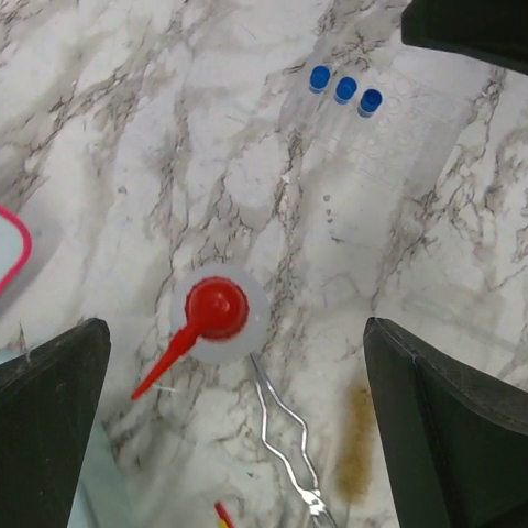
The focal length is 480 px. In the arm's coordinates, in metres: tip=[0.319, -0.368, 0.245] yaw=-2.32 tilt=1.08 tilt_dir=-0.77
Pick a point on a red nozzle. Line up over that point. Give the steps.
Red nozzle: at (217, 301)
Going straight down, the gripper lands at: (241, 348)
Offset right in the image ≈ -0.011 m
Offset up in the image ≈ 0.020 m
Image right, in the arm's axes = (cos(yaw), sin(yaw)) = (cos(-2.32), sin(-2.32)) = (-0.681, -0.732)
Image up, in the arm's axes = (-sin(yaw), cos(yaw)) = (0.732, -0.681)
Move = offset right × image right + offset up × image up = -0.011 × (-0.681, -0.732) + 0.020 × (0.732, -0.681) = (0.022, -0.006) m
Target = tip + move = (0.319, -0.368) + (0.022, -0.006) = (0.341, -0.374) m
Length of the move = √(0.022² + (-0.006)²) = 0.023 m
Lined up before moving (within 0.02 m)? 0.023 ≥ 0.02, so no
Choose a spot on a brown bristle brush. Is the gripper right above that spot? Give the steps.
Brown bristle brush: at (352, 470)
Going straight down, the gripper lands at: (241, 348)
Offset right in the image ≈ 0.084 m
Offset up in the image ≈ -0.087 m
Image right, in the arm's axes = (cos(yaw), sin(yaw)) = (cos(-2.32), sin(-2.32)) = (-0.681, -0.732)
Image up, in the arm's axes = (-sin(yaw), cos(yaw)) = (0.732, -0.681)
Move = offset right × image right + offset up × image up = 0.084 × (-0.681, -0.732) + (-0.087) × (0.732, -0.681) = (-0.121, -0.002) m
Target = tip + move = (0.319, -0.368) + (-0.121, -0.002) = (0.198, -0.370) m
Length of the move = √((-0.121)² + (-0.002)²) = 0.121 m
Lined up (within 0.02 m)? 0.121 ≥ 0.02, so no
